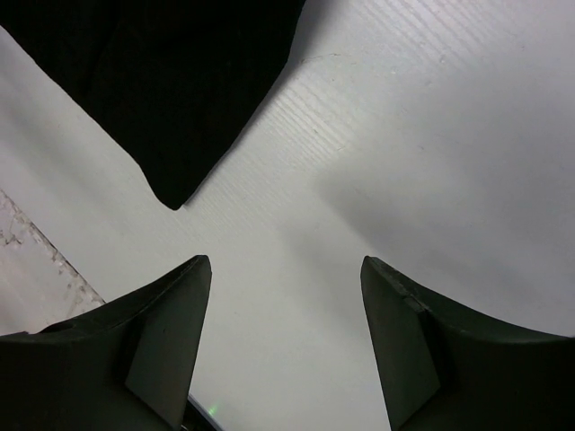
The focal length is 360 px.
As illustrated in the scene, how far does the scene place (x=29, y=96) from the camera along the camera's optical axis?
0.279m

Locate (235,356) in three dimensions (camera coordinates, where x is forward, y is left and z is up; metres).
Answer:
(0.282, 0.039, -0.114)

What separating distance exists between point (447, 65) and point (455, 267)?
10.0 cm

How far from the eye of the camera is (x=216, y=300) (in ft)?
0.880

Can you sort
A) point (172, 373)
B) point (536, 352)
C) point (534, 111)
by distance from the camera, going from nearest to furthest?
point (536, 352), point (172, 373), point (534, 111)

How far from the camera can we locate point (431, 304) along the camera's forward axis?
89 mm

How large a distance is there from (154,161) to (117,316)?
0.174 meters

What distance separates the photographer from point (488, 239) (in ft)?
0.570

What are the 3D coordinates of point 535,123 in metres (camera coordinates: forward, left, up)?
(0.150, -0.108, 0.039)

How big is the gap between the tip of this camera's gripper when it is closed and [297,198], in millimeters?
68

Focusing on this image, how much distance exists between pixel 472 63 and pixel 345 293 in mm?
139

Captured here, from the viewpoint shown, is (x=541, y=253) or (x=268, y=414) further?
(x=268, y=414)

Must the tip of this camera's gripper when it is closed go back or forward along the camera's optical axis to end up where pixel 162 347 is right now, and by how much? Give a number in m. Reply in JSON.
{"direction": "back", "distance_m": 0.055}

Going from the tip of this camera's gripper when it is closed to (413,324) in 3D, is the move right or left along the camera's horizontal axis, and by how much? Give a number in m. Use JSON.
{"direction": "right", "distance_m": 0.032}

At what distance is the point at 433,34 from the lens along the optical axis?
0.507ft

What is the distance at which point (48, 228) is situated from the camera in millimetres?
330

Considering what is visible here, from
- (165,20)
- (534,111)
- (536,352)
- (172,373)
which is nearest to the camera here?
(536,352)

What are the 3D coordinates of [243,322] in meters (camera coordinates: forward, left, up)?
(0.265, 0.031, -0.081)

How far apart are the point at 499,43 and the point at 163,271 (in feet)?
0.848

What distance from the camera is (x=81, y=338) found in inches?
2.41

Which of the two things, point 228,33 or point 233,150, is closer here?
point 228,33

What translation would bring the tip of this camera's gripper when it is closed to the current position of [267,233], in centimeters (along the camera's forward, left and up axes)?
(7.9, 1.1, 0.9)

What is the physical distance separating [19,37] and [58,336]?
28.4 cm

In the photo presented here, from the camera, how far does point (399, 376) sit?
0.098 metres

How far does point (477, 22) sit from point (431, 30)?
1.8 cm

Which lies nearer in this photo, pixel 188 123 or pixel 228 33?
pixel 228 33

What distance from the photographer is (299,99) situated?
0.620 ft
